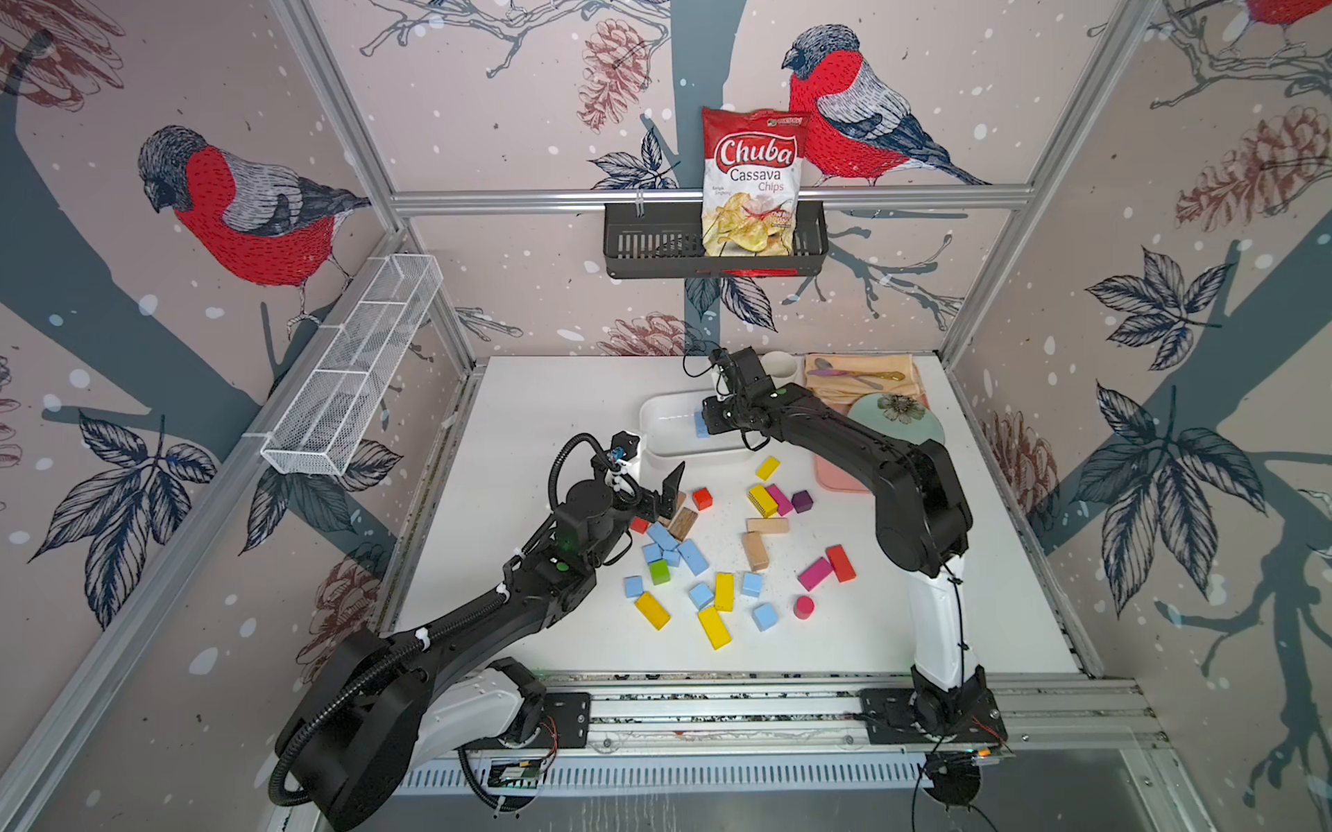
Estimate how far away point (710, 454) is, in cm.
98.4
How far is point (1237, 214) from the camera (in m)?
0.61
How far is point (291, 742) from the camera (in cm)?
41.9
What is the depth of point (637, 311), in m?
1.17
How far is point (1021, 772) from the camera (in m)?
0.71
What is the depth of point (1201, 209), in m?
0.66
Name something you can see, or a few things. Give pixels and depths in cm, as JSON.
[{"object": "blue cube", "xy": [700, 593], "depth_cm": 85.5}, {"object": "long yellow block", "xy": [717, 633], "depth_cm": 82.3}, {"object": "green cube", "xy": [659, 570], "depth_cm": 88.4}, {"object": "yellow block", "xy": [725, 586], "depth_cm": 86.8}, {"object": "blue cube", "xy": [753, 582], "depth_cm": 88.3}, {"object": "long blue block", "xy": [694, 557], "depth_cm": 90.5}]
